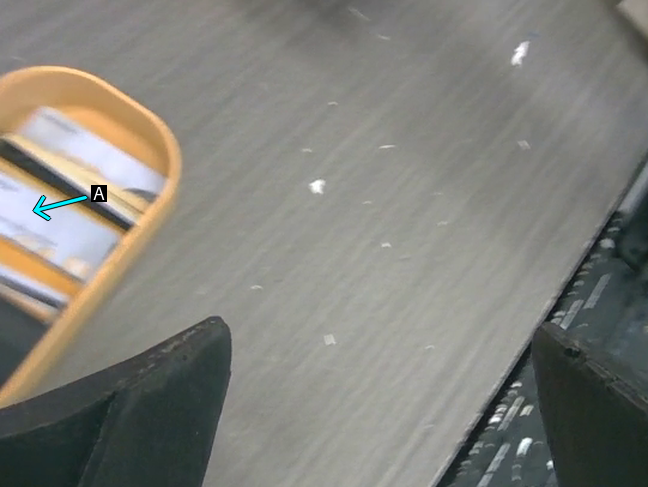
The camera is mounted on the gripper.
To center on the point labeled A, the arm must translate left.
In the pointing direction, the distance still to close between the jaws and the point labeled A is 4.5 inches.
